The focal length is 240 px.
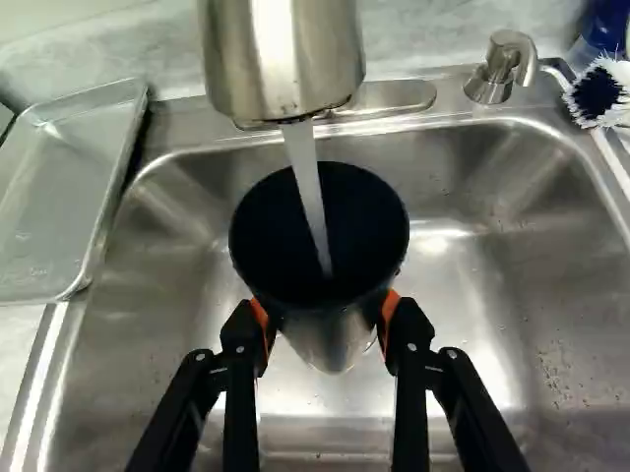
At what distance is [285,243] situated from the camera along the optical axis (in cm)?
14.1

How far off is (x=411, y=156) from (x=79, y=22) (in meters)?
0.468

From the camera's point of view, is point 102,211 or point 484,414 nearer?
point 484,414

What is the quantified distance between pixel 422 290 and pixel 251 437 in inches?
14.41

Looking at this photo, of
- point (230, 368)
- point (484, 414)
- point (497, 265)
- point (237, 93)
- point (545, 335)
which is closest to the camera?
point (237, 93)

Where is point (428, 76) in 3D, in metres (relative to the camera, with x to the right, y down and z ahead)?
(0.137, -0.224, 0.304)

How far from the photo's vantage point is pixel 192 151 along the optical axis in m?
0.302

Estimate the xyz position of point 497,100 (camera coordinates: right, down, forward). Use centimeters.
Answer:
(20.6, -17.3, 27.3)

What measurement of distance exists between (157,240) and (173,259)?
3.9cm

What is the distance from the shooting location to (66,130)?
309 mm

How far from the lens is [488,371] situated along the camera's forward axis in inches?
13.31

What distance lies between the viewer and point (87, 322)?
226 millimetres

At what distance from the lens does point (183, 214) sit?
13.59 inches

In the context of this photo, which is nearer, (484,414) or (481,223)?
(484,414)

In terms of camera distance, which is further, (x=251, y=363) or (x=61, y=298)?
(x=61, y=298)

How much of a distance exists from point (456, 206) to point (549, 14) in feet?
0.845

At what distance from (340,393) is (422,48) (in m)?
0.504

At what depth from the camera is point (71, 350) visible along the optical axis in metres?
0.215

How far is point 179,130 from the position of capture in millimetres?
316

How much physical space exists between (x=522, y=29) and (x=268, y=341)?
46.6 centimetres

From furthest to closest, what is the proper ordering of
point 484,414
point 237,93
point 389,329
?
point 389,329 → point 484,414 → point 237,93

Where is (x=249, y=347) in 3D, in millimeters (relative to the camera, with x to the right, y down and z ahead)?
(-39, 53, 121)

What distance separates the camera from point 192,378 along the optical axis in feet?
0.351
